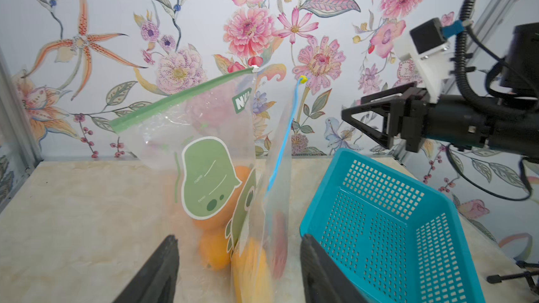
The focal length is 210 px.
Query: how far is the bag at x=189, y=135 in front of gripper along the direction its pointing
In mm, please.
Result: 161 millimetres in the pointing direction.
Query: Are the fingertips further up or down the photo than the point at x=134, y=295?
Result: In the photo, the fingertips appear further up.
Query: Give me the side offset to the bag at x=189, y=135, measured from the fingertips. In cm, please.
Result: That's 6 centimetres left.
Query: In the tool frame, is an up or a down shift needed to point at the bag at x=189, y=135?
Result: Shift down.
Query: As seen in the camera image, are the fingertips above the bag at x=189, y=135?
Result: No.
